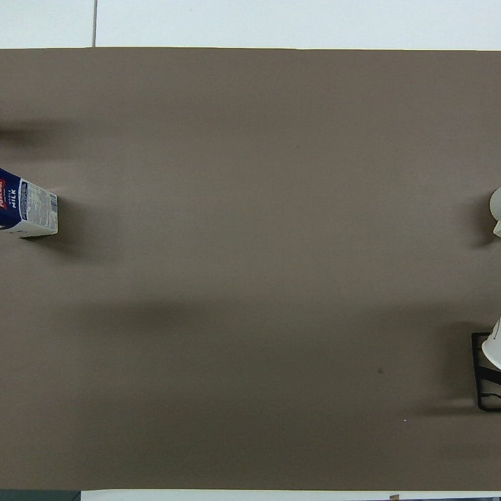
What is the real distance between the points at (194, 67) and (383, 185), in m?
0.41
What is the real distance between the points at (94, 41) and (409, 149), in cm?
62.9
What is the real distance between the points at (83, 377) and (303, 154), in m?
0.55
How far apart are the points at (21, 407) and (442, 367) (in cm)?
73.1
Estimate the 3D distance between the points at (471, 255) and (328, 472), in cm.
45.3
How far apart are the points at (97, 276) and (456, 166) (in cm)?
68.0
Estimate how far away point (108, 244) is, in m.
0.86
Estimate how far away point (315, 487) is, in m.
0.81
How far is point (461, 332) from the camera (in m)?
0.84
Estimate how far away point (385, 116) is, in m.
0.88
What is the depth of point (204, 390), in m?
0.83
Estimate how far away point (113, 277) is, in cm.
84.9
